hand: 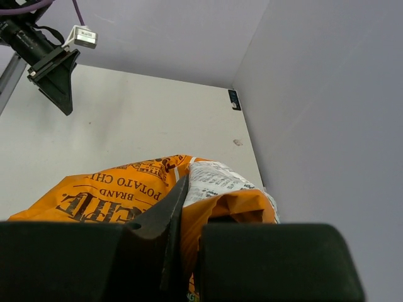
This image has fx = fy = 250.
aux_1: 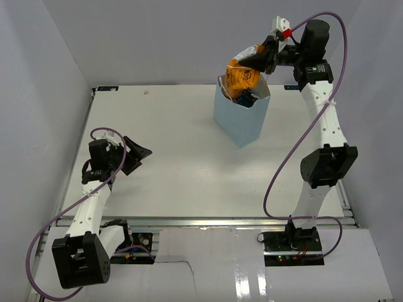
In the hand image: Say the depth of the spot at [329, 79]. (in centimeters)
Estimated at 52.0cm.
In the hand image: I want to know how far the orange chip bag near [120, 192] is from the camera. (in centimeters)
The orange chip bag near [120, 192] sits about 14.8cm away.
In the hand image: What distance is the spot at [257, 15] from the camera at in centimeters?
It's 77.8cm away.
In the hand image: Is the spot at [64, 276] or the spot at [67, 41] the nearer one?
The spot at [64, 276] is closer.
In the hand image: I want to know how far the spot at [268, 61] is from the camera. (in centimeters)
The depth is 74.6cm.
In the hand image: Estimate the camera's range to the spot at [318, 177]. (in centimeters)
Around 53.3cm.
